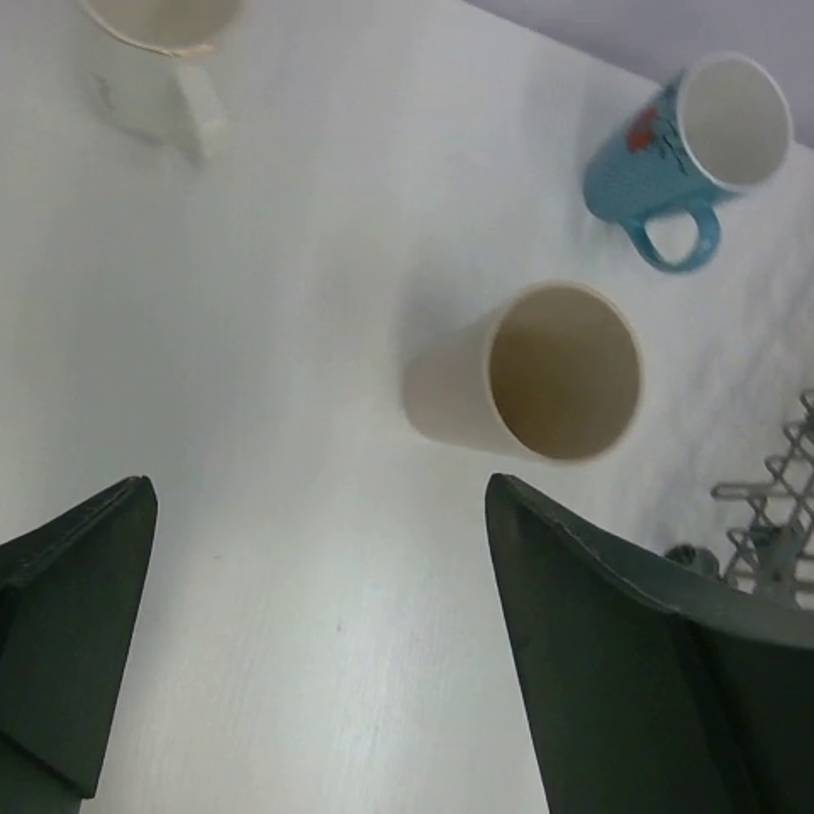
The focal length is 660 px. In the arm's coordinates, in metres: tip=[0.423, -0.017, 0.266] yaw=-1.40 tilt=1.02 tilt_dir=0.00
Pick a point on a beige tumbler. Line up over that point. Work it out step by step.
Beige tumbler: pixel (546, 373)
Spot straight below the gripper: (208, 493)
Offset right in the picture ≈ 0.182 m
Offset up in the picture ≈ 0.067 m
Picture right, in the arm's axes = (cos(yaw), sin(yaw)) = (cos(-1.40), sin(-1.40)) = (0.170, -0.985)
Picture up, in the arm's axes = (-sin(yaw), cos(yaw)) = (0.985, 0.170)
Move = offset right × picture right + offset up × picture up = 0.182 × (0.170, -0.985) + 0.067 × (0.985, 0.170) = (0.097, -0.168) m
Goal = tip + move = (0.423, -0.017) + (0.097, -0.168) = (0.520, -0.185) m
Distance to move = √(0.097² + (-0.168)²) = 0.194 m
Lined up already (within 0.02 m)? 0.194 ≥ 0.02, so no
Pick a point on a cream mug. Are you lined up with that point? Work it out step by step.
Cream mug: pixel (163, 51)
Spot straight below the gripper: (208, 493)
Offset right in the picture ≈ -0.036 m
Offset up in the picture ≈ 0.192 m
Picture right, in the arm's axes = (cos(yaw), sin(yaw)) = (cos(-1.40), sin(-1.40)) = (0.170, -0.985)
Picture up, in the arm's axes = (-sin(yaw), cos(yaw)) = (0.985, 0.170)
Move = offset right × picture right + offset up × picture up = -0.036 × (0.170, -0.985) + 0.192 × (0.985, 0.170) = (0.183, 0.068) m
Goal = tip + move = (0.423, -0.017) + (0.183, 0.068) = (0.606, 0.051) m
Distance to move = √(0.183² + 0.068²) = 0.195 m
Lined up (within 0.02 m)? 0.195 ≥ 0.02, so no
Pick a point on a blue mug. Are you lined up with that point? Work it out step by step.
Blue mug: pixel (706, 133)
Spot straight below the gripper: (208, 493)
Offset right in the picture ≈ 0.303 m
Offset up in the picture ≈ 0.228 m
Picture right, in the arm's axes = (cos(yaw), sin(yaw)) = (cos(-1.40), sin(-1.40)) = (0.170, -0.985)
Picture up, in the arm's axes = (-sin(yaw), cos(yaw)) = (0.985, 0.170)
Move = offset right × picture right + offset up × picture up = 0.303 × (0.170, -0.985) + 0.228 × (0.985, 0.170) = (0.276, -0.260) m
Goal = tip + move = (0.423, -0.017) + (0.276, -0.260) = (0.699, -0.277) m
Distance to move = √(0.276² + (-0.260)²) = 0.379 m
Lined up (within 0.02 m)? 0.379 ≥ 0.02, so no
